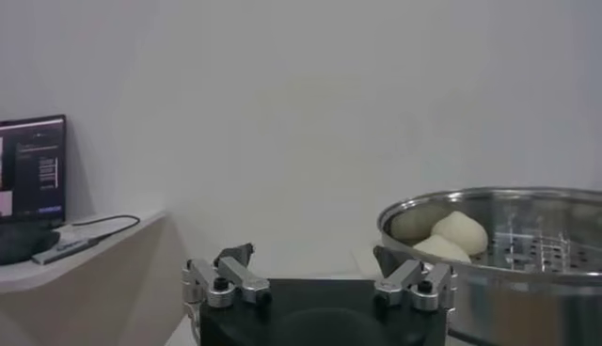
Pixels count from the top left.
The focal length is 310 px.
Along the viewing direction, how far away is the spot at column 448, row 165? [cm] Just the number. 67.3
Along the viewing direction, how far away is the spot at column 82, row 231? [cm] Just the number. 57.1
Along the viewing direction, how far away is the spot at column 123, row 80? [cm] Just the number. 72.5
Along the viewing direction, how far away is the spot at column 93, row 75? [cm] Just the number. 73.1
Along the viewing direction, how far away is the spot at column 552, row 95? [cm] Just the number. 62.1
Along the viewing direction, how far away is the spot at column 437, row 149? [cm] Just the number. 67.5
